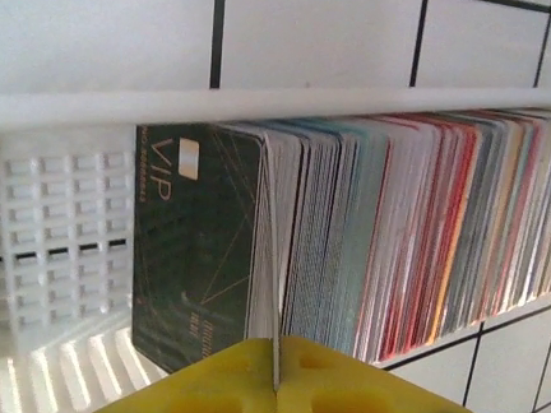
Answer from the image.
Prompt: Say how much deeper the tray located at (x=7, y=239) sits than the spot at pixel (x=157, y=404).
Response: 82 millimeters

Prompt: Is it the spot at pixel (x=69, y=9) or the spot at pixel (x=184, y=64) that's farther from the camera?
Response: The spot at pixel (x=184, y=64)

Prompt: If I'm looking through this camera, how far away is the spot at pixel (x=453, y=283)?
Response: 193 millimeters

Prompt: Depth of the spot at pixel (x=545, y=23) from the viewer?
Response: 268 millimeters

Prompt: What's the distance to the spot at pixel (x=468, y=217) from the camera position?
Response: 185 millimeters

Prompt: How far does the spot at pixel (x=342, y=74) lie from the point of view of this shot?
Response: 204 millimeters

